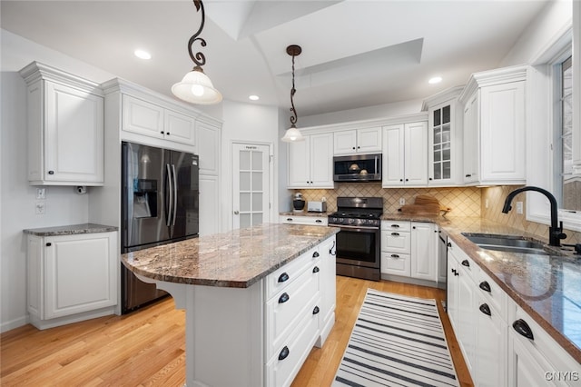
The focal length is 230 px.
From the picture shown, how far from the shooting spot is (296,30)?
212cm

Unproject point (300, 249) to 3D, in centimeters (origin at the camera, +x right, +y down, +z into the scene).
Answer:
(7, 35, 148)

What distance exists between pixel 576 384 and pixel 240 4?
2.96 meters

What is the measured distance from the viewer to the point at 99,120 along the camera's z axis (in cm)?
251

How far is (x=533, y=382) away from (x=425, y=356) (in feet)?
4.03

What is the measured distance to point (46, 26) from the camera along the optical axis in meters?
2.12

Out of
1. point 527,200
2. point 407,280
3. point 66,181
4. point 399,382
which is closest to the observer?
point 399,382

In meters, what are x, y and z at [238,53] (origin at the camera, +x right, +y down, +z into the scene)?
(-0.56, -1.51, 2.50)

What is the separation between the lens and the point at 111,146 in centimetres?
249

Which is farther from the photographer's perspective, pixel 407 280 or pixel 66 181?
pixel 407 280

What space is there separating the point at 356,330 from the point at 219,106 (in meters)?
3.60

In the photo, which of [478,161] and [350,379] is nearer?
[350,379]

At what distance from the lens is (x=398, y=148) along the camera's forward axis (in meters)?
3.54

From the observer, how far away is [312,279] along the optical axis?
1.74 m

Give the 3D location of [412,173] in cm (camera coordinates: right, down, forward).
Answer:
(181, -29, 346)

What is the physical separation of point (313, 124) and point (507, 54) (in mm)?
2817

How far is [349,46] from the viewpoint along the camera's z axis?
238 cm

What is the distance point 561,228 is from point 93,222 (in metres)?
4.07

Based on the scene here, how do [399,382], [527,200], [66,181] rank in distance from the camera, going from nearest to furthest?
[399,382]
[527,200]
[66,181]

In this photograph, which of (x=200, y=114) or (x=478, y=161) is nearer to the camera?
(x=478, y=161)

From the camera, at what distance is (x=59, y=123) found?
89.1 inches

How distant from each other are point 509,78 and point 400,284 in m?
2.60

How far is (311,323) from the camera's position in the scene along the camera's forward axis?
1729 mm
